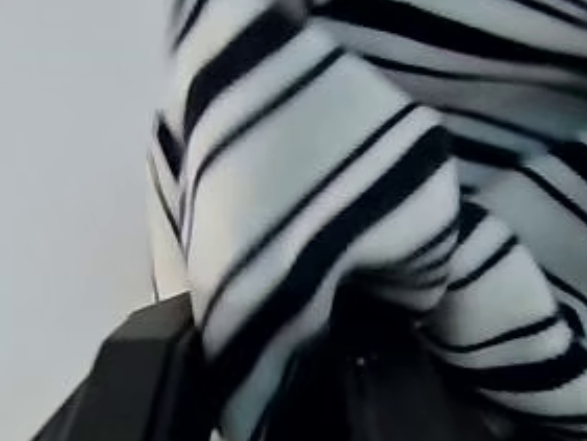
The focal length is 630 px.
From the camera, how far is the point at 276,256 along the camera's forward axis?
0.225 ft

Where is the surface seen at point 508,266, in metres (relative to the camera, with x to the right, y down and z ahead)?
(0.027, 0.006, 0.078)

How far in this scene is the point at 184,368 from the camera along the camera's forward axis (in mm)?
68

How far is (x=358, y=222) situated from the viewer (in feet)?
0.23

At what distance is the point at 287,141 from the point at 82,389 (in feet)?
0.11

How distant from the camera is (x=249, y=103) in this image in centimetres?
7.1

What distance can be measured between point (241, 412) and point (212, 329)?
0.01m

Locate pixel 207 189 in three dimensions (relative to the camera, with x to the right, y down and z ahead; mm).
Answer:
(-10, -3, 72)

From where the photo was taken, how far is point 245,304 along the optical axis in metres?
0.07

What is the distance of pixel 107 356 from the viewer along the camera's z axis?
6.8 centimetres

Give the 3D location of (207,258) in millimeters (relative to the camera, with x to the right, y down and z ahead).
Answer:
(-10, 4, 71)

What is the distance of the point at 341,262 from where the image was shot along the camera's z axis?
69 millimetres

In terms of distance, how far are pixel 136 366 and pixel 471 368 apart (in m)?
0.04

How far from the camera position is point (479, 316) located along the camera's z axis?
3.08 inches

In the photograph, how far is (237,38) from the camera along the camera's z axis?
75 mm
